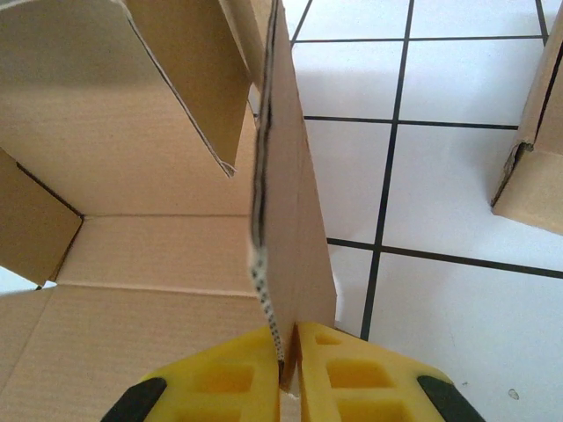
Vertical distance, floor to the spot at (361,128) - 0.0 inches
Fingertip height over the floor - 3.2 inches
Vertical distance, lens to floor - 6.9 inches
